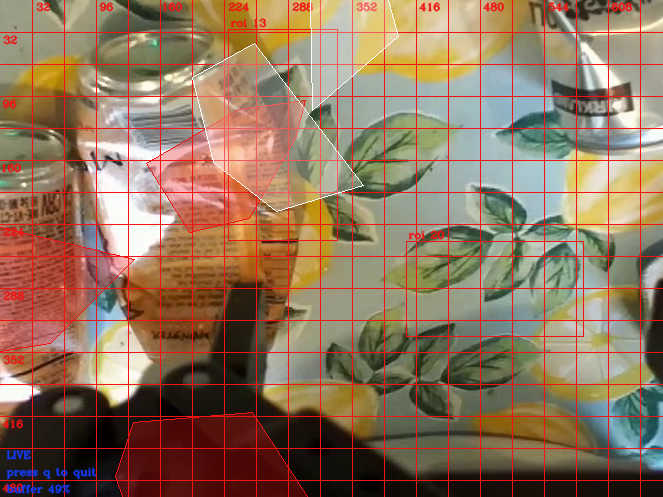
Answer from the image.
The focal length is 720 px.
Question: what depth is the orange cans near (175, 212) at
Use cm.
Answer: 28.9

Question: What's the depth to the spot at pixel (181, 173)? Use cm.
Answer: 27.4

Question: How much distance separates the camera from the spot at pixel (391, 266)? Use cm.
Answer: 34.9

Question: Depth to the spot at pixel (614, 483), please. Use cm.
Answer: 9.5

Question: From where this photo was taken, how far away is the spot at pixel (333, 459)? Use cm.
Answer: 9.0

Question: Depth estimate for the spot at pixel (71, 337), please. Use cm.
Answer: 31.4

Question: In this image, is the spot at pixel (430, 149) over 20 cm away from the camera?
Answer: Yes

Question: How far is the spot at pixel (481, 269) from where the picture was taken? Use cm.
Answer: 35.3

